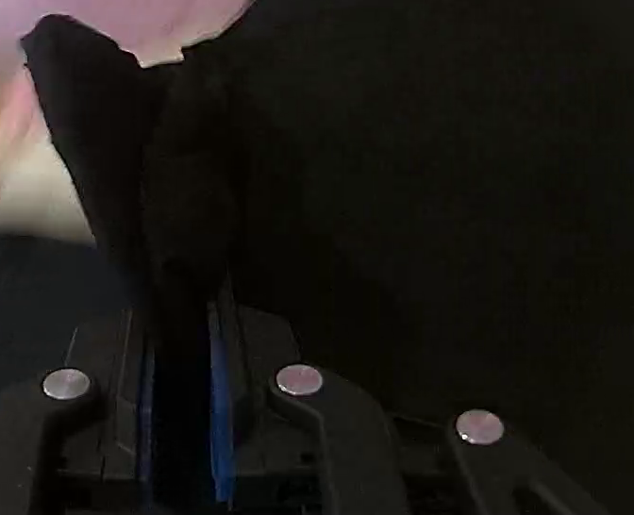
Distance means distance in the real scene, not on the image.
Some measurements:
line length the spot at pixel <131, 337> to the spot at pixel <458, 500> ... 6 cm
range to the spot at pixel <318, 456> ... 8 cm
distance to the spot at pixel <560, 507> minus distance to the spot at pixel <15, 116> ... -45 cm
